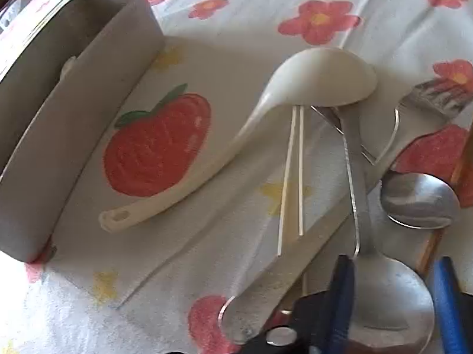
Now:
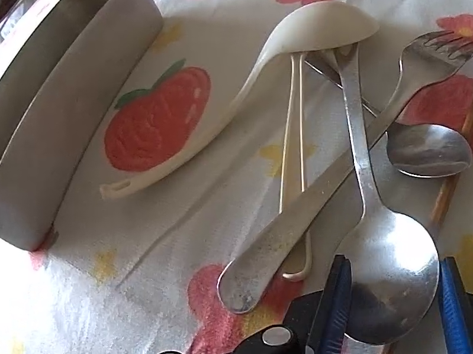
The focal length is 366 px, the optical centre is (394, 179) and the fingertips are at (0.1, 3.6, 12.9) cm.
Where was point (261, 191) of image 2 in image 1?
[260, 228]
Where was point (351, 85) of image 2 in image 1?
[351, 133]
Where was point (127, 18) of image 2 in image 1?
[131, 36]
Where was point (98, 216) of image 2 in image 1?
[99, 237]
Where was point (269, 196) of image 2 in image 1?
[268, 234]
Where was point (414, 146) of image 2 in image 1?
[405, 197]
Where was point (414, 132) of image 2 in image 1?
[407, 183]
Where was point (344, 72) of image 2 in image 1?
[343, 118]
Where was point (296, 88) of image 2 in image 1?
[296, 129]
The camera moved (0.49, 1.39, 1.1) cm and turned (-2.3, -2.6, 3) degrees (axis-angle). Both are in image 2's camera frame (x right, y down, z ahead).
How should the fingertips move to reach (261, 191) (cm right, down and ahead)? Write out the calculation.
Same point in image 1: (260, 228)
Lens distortion: too large to triangulate
Depth ≈ 15.0 cm
Right of the camera ≈ -5.7 cm
Down from the camera ≈ 0.5 cm
From the fingertips = (right, down, depth) - fingertips = (-5.7, 0.5, 15.0) - (0.1, 3.6, 12.9) = (-5.8, -3.1, 2.1) cm
Between the fingers? no
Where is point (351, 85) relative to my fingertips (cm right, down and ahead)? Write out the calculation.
Same point in image 1: (351, 133)
Lens distortion: too large to triangulate
Depth ≈ 16.5 cm
Right of the camera ≈ -2.0 cm
Down from the camera ≈ -4.4 cm
From the fingertips = (right, down, depth) - fingertips = (-2.0, -4.4, 16.5) - (0.1, 3.6, 12.9) = (-2.1, -8.0, 3.6) cm
Between the fingers? no
